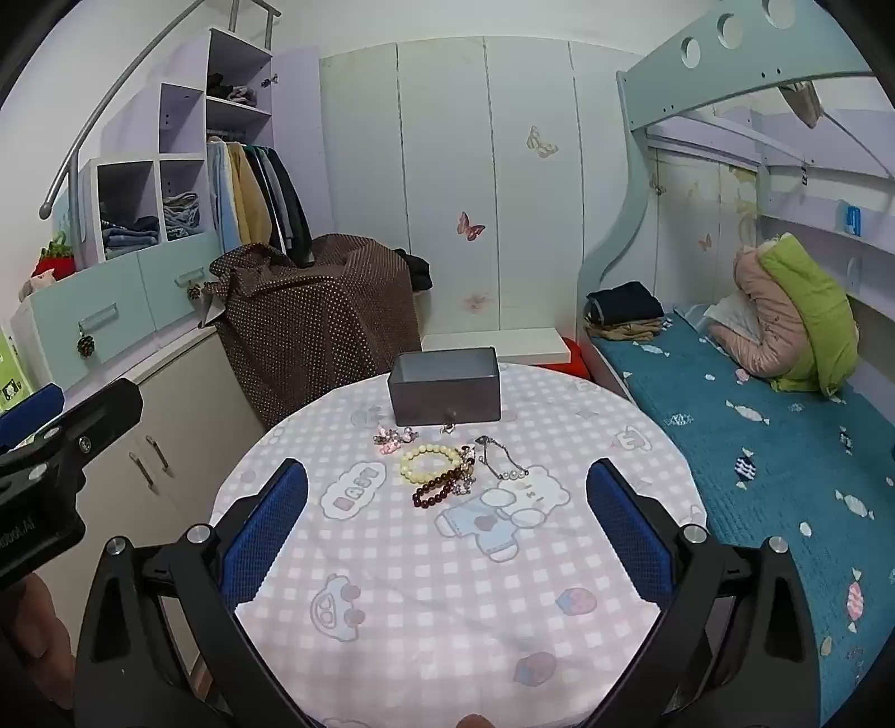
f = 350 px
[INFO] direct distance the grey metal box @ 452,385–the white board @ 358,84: 154.3 cm
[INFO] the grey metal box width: 13.9 cm
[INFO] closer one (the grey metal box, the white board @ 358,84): the grey metal box
